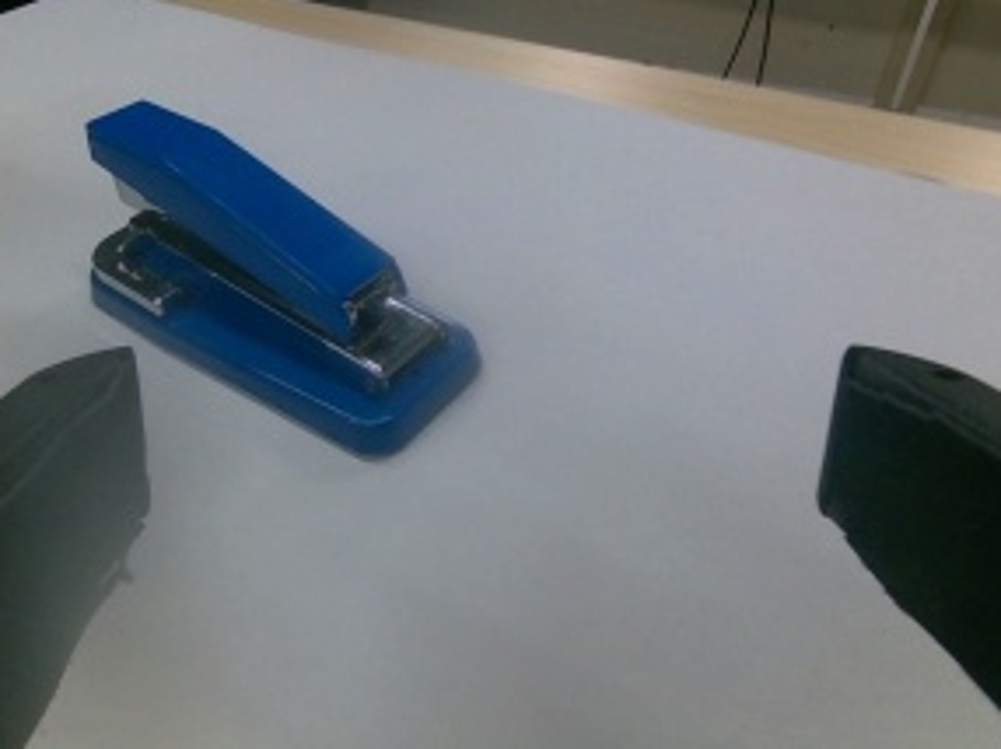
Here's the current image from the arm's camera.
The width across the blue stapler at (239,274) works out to 5.8 cm.
